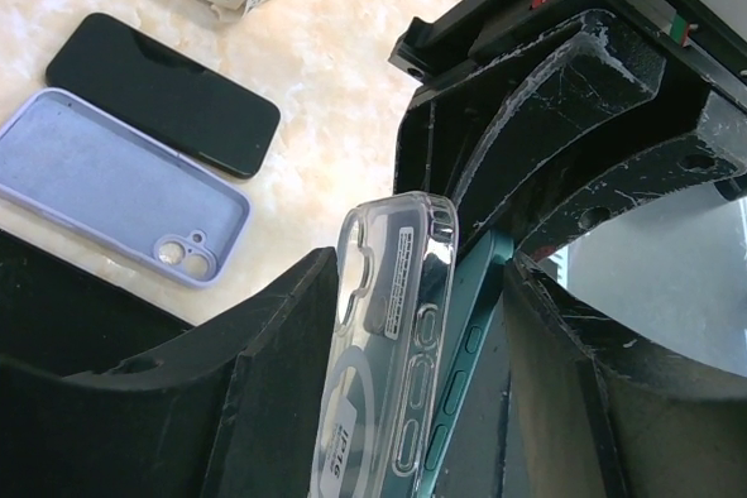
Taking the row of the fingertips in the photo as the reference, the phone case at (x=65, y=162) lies above it.
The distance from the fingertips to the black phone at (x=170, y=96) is 31 cm.
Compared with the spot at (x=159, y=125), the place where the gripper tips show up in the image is lower.
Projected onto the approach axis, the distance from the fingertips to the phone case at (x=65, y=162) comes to 15 cm.
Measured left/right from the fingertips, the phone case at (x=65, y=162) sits 22 cm to the left.
